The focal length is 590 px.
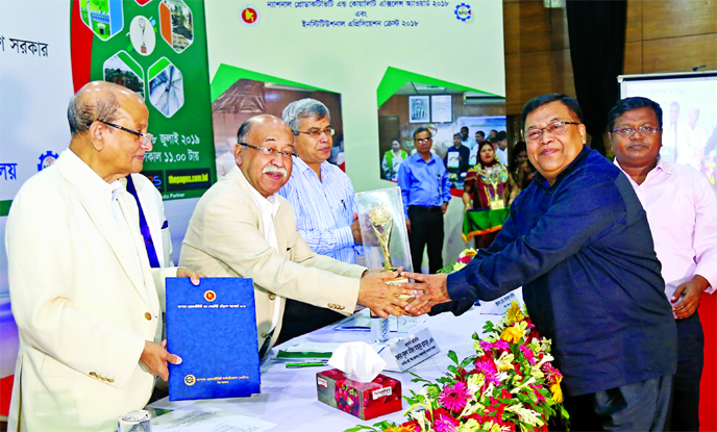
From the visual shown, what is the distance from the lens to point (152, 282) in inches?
83.2

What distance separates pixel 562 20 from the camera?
811cm

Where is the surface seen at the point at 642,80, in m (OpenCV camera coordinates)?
(3.17, -1.51, 6.61)

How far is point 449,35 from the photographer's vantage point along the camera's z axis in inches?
247

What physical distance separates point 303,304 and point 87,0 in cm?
295

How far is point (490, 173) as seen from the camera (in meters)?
6.42

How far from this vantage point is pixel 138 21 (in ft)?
16.2

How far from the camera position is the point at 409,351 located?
2.21m

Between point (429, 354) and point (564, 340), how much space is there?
0.53 metres

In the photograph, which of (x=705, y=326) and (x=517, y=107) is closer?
(x=705, y=326)

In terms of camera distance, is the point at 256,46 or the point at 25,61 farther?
the point at 256,46

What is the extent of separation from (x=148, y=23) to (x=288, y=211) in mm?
3081

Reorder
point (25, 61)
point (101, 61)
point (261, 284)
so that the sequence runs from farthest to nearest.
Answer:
point (101, 61) → point (25, 61) → point (261, 284)

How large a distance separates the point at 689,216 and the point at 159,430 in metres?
2.67

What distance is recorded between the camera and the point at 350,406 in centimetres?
179

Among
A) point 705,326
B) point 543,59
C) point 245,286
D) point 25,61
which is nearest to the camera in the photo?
point 245,286

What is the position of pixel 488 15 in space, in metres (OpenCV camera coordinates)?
(1.38, -2.14, 6.31)

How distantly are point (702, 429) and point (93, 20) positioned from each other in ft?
15.6

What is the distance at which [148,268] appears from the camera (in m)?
2.10

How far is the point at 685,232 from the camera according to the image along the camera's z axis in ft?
9.84

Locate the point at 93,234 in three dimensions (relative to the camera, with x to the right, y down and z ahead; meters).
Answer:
(-0.85, 0.06, 1.90)

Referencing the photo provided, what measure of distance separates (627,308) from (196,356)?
141cm

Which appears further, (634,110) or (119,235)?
(634,110)
